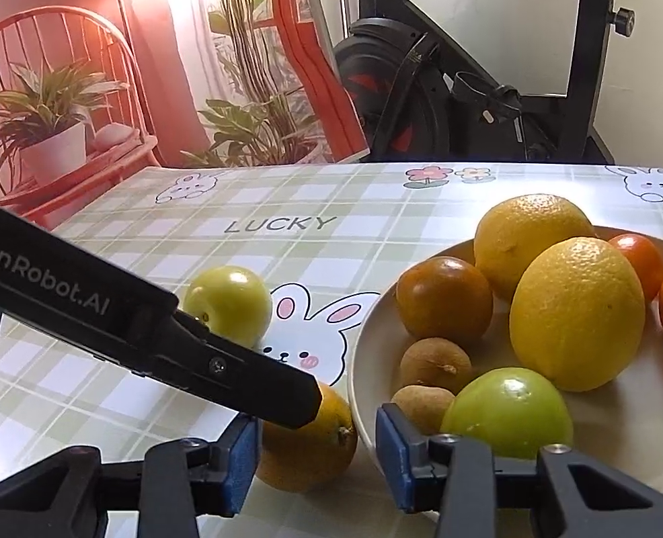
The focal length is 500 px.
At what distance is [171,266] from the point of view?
36.5 cm

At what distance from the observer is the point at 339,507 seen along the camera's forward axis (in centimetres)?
16.9

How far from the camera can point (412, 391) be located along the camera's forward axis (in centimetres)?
17.7

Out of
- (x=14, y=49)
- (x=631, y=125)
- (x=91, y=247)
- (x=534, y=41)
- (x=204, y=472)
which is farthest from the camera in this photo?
(x=534, y=41)

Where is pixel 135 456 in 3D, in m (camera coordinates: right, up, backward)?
(-0.091, -0.086, -0.209)

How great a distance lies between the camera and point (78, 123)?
82.8 cm

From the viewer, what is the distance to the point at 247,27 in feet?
3.428

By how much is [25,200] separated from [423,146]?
0.902 metres

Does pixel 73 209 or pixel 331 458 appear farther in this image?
pixel 73 209

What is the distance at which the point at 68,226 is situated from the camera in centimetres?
50.9

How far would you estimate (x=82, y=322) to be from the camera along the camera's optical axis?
93 mm

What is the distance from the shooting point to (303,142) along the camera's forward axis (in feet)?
3.833

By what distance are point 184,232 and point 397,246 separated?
0.623 ft

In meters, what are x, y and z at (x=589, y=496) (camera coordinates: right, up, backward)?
(0.045, -0.039, -0.072)

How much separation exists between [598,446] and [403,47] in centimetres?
109.4

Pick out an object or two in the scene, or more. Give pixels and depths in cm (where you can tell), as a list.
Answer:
- green fruit (230, 301): 23.8 cm
- orange (313, 451): 15.0 cm
- tablecloth (153, 390)

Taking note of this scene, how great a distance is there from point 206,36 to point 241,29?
9.4 cm

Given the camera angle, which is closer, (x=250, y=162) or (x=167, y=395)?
(x=167, y=395)
